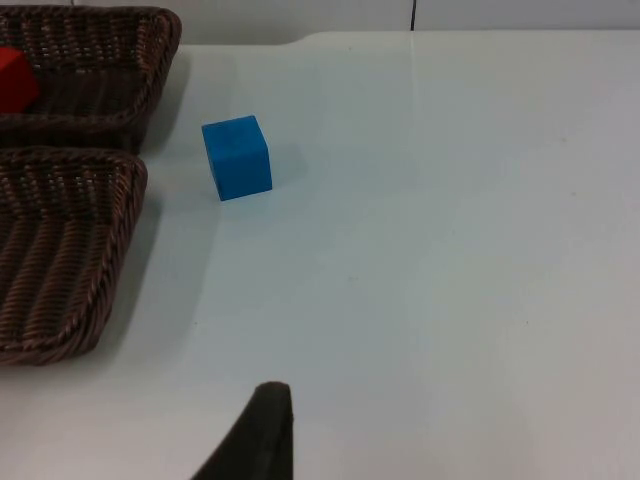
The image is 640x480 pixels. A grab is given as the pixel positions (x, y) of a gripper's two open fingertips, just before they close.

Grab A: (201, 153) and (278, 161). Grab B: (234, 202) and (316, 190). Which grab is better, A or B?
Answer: A

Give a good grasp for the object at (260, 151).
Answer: [[199, 173], [276, 155]]

